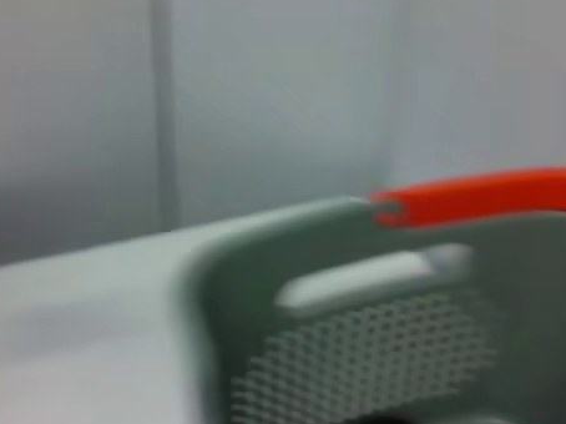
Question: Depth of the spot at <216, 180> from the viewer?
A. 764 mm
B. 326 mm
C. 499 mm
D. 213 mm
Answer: A

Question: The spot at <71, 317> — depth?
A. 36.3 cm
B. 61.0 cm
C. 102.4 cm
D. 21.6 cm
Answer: B

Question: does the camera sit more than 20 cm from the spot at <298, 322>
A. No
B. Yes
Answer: B

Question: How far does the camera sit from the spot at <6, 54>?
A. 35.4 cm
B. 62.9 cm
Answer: B

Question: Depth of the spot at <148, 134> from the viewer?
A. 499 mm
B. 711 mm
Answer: B

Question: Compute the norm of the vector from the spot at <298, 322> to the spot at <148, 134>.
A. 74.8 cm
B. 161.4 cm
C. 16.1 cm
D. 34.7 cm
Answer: D

